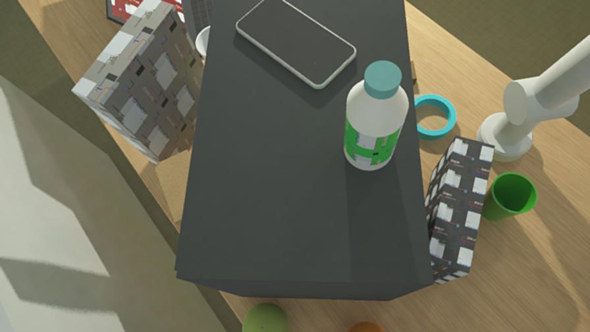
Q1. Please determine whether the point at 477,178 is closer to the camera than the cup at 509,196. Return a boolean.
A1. True

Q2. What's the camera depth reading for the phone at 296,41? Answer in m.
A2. Around 0.502 metres.

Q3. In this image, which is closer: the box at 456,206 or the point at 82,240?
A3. The box at 456,206.

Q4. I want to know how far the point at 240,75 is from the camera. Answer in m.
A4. Around 0.500 metres.

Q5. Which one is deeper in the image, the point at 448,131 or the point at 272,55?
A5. The point at 448,131.

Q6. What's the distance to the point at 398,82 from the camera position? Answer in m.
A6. Around 0.310 metres.

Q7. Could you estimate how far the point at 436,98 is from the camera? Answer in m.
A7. Around 0.799 metres.

